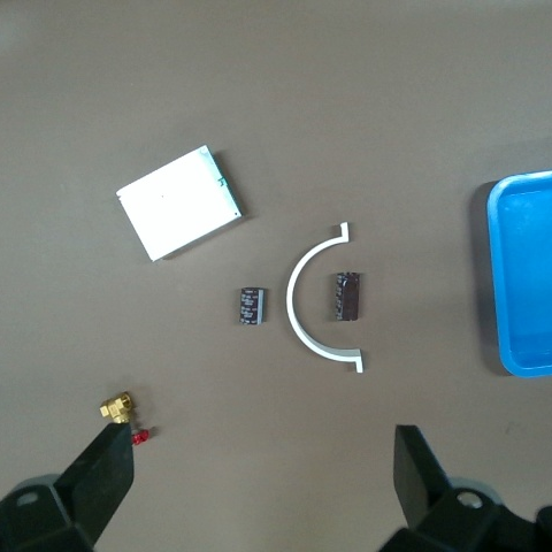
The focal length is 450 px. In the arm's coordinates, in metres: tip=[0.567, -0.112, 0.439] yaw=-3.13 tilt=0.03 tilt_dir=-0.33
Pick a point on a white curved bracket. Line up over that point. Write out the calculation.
White curved bracket: at (345, 355)
Where the gripper would land: (291, 302)
Error right in the image ≈ 0.069 m
Error up in the image ≈ -0.073 m
Image right, in the arm's axes = (cos(yaw), sin(yaw)) = (cos(-3.13), sin(-3.13)) = (-1.000, -0.012)
Image up, in the arm's axes = (-sin(yaw), cos(yaw)) = (0.012, -1.000)
Move = error right × image right + error up × image up = 0.069 × (-1.000, -0.012) + (-0.073) × (0.012, -1.000) = (-0.070, 0.072) m
Target = tip + move = (0.567, -0.112) + (-0.070, 0.072) = (0.497, -0.040) m
Distance to move = √((-0.070)² + 0.072²) = 0.100 m
Lined up before moving (within 0.02 m)? 0.100 ≥ 0.02, so no
